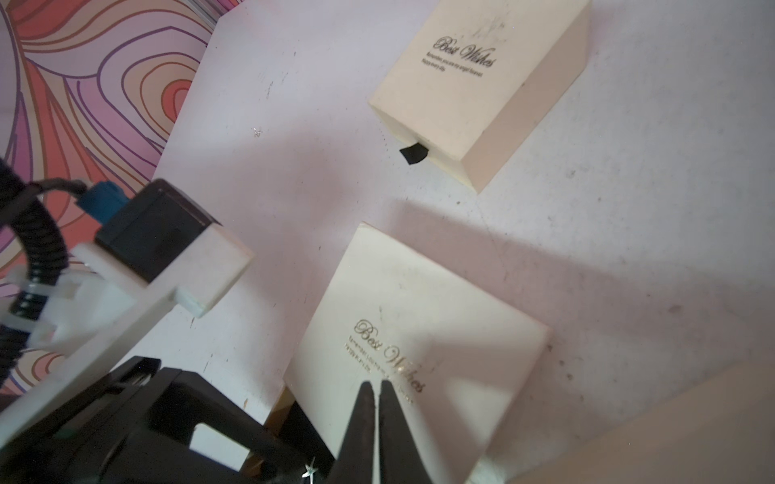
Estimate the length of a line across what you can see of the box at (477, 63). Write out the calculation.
Physical size ≈ 8.6 cm
Opposite edges: (426, 21), (542, 117)
Apparent size = √((542 − 426)² + (117 − 21)²) = 151 px
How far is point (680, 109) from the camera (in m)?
0.11
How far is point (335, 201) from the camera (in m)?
0.21
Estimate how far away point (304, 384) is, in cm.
14.0
